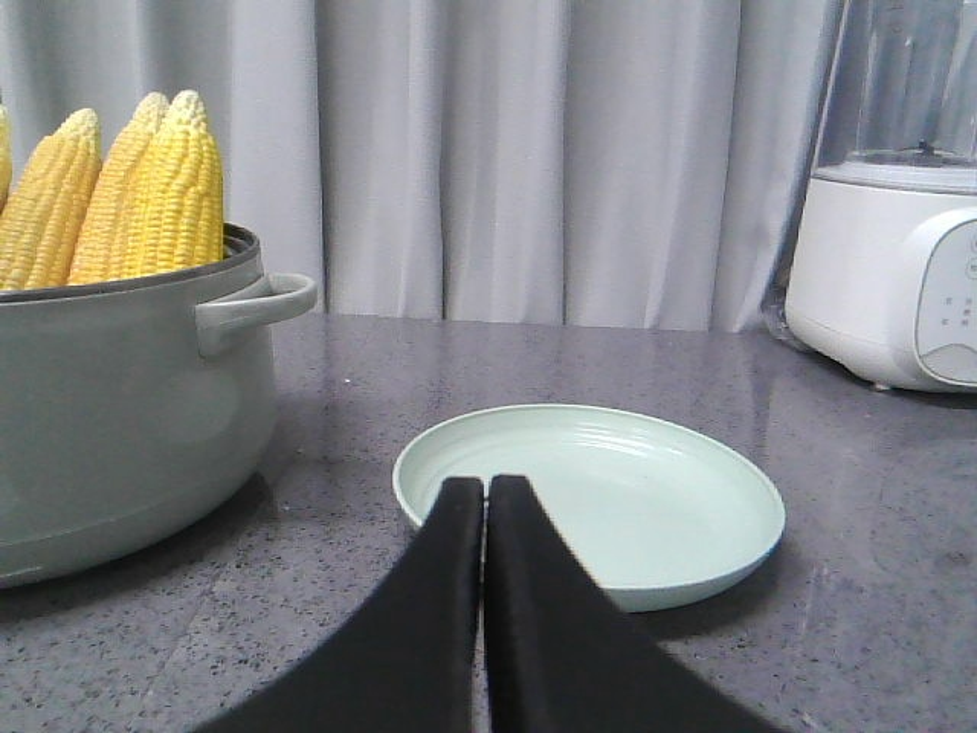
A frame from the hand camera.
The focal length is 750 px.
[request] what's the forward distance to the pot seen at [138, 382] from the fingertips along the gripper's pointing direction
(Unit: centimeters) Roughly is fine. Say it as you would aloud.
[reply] nineteen centimetres
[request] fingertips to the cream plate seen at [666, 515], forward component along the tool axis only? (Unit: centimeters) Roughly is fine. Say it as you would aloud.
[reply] twenty-four centimetres
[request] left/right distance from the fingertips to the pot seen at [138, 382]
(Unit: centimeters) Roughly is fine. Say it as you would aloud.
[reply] left by fourteen centimetres
